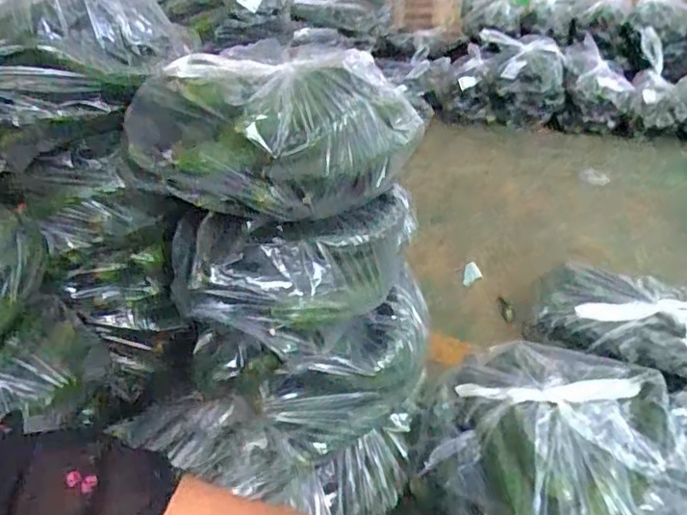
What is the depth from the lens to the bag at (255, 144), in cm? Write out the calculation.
Opposite edges: (125, 139), (424, 133)
Real size parallel to the image plane ≈ 32.6 cm
Apparent size = sqrt((424 - 125)^2 + (139 - 133)^2) = 299 px
Focal length ≈ 580 px
Distance from the camera = focal length * real size / apparent size = 580 * 32.6 / 299 = 63.2 cm
